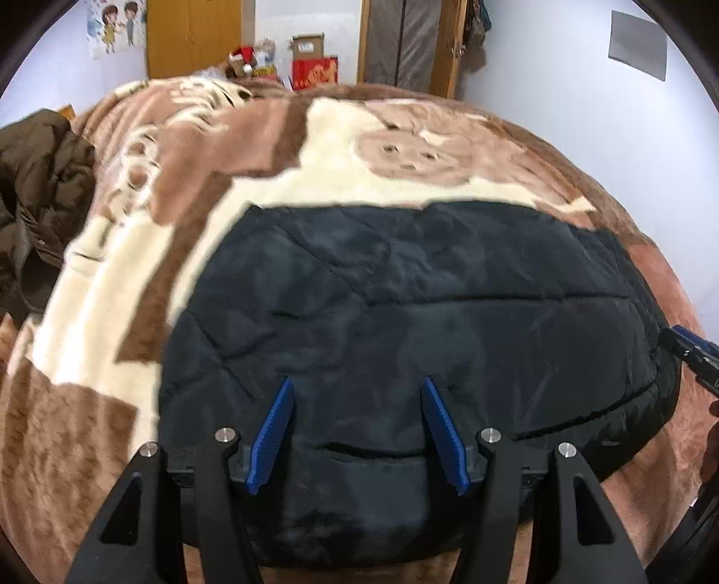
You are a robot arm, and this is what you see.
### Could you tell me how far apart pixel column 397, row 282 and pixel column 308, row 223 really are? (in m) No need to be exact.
0.09 m.

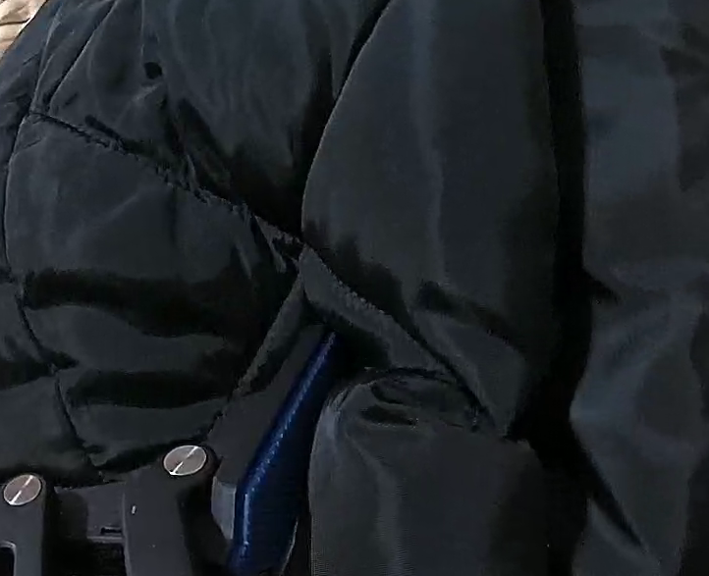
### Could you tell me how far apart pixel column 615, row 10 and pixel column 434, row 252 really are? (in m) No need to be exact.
0.05 m.

